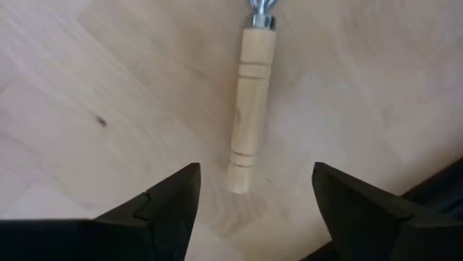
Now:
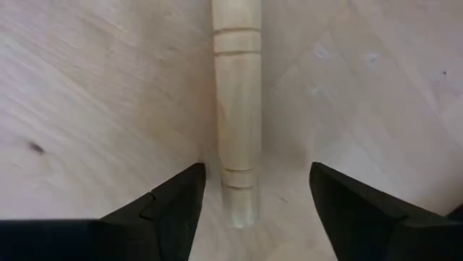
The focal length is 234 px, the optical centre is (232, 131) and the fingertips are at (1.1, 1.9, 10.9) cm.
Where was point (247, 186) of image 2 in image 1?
[247, 165]
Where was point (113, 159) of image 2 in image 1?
[154, 136]
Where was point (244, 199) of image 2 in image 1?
[244, 173]
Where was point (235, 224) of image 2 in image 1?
[234, 190]
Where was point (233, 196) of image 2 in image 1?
[236, 171]
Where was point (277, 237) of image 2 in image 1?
[261, 206]
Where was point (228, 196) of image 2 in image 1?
[233, 170]
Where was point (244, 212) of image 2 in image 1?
[243, 183]
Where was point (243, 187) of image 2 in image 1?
[244, 165]
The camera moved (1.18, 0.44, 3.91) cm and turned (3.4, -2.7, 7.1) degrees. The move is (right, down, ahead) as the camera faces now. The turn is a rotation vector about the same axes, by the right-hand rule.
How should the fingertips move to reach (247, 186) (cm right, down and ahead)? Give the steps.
Same point in image 1: (247, 165)
Lens distortion: small
Without the rotation = (247, 165) rotated by (-3.4, 2.7, -7.1) degrees = (263, 177)
Disparity in x = 263 - 247 = 16 px
Pixels from centre = 263 - 232 = 31 px
Depth = (focal length * move right - pixels from centre * move ahead) / disparity = (234 * 1.18 - 31 * 3.91) / 16 = (276.12 - 121.21) / 16 = 154.91 / 16 = 9.7 cm
Right of the camera = (x - centre x) * depth / focal length = (247 - 232) * 9.7 / 234 = 0.6 cm
Down from the camera = (y - centre y) * depth / focal length = (186 - 131) * 9.7 / 234 = 2.3 cm
From the fingertips = (right, down, depth) - fingertips = (0.6, 2.3, 9.7) - (1.1, 1.9, 10.9) = (-0.5, 0.4, -1.2) cm
Between the fingers? yes
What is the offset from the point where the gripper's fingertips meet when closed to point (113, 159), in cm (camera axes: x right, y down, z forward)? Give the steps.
Same point in image 1: (154, 136)
Lens distortion: small
Without the rotation = (154, 136) rotated by (-3.4, 2.7, -7.1) degrees = (168, 159)
Disparity in x = 168 - 113 = 55 px
Pixels from centre = 168 - 232 = -64 px
Depth = (focal length * move right - pixels from centre * move ahead) / disparity = (234 * 1.18 - (-64) * 3.91) / 55 = (276.12 - (-250.24)) / 55 = 526.36 / 55 = 9.6 cm
Right of the camera = (x - centre x) * depth / focal length = (113 - 232) * 9.6 / 234 = -4.9 cm
Down from the camera = (y - centre y) * depth / focal length = (159 - 131) * 9.6 / 234 = 1.1 cm
From the fingertips = (right, down, depth) - fingertips = (-4.9, 1.1, 9.6) - (1.1, 1.9, 10.9) = (-6.0, -0.8, -1.3) cm
Between the fingers? no
